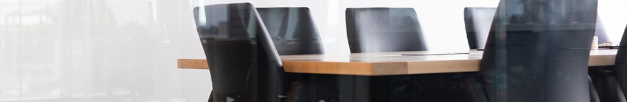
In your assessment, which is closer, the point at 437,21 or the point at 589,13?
the point at 589,13

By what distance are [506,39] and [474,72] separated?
0.18 metres

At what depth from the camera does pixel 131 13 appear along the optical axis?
11.9ft

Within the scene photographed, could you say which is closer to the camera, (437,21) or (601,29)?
(601,29)

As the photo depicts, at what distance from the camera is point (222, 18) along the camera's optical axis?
2.14 m

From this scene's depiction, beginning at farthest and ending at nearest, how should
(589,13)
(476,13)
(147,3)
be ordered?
(147,3) > (476,13) > (589,13)

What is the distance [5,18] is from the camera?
3.60m

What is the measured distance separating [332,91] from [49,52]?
1.89 metres

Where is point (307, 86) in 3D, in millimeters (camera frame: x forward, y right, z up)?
(2221, -18, -99)

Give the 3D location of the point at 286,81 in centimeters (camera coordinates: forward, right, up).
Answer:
(207, -7, -8)

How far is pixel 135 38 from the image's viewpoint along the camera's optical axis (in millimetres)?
3693

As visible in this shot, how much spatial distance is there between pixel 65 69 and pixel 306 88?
1805 millimetres

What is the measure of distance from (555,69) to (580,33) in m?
0.10

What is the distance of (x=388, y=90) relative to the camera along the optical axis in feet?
7.42

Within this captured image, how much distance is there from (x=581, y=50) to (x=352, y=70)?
21.5 inches

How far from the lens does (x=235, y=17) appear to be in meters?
2.08

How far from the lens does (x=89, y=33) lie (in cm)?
360

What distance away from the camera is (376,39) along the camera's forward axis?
325cm

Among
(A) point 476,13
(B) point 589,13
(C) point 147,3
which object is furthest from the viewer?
(C) point 147,3

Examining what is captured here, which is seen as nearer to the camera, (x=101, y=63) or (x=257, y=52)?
(x=257, y=52)

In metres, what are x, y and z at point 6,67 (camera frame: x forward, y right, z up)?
(3.65, -1.40, -0.08)

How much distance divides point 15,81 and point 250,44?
2.02 metres

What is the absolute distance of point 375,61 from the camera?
5.74ft
